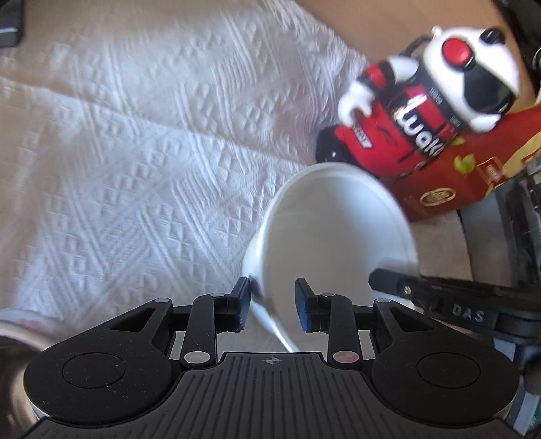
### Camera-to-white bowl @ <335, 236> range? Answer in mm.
The depth is 184 millimeters.

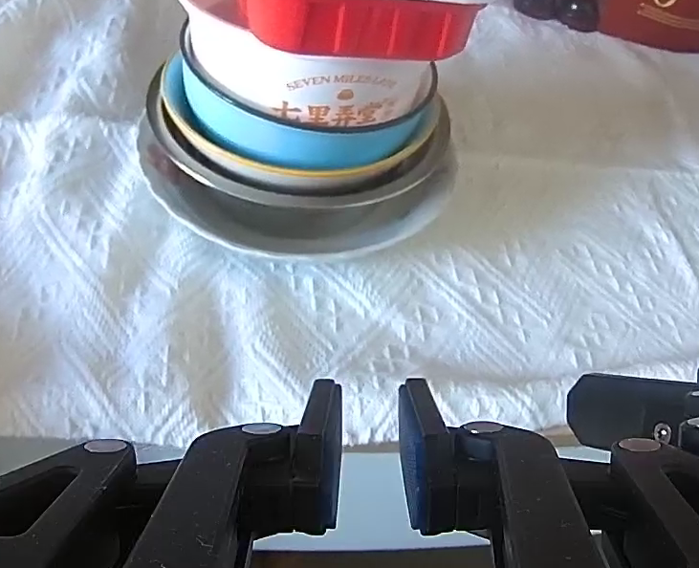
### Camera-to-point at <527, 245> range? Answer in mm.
The depth is 427 millimeters.

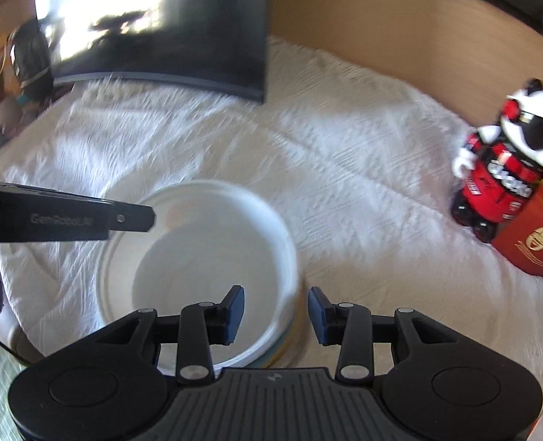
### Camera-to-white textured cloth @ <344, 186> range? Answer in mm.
The depth is 340 millimeters.

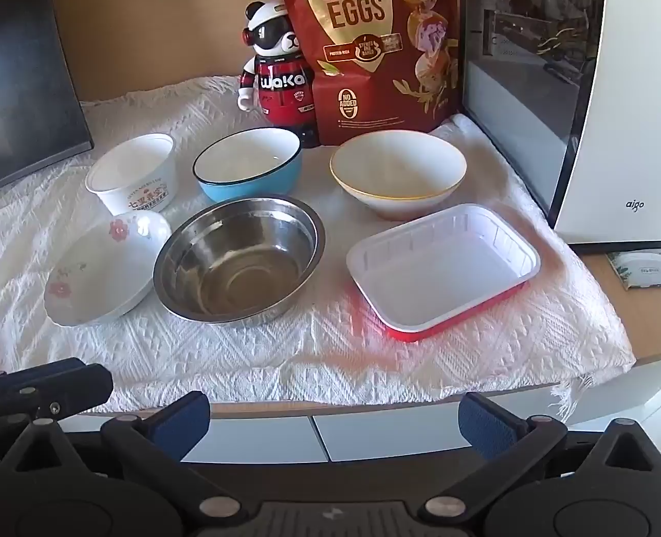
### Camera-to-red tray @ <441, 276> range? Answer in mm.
The depth is 372 millimeters.

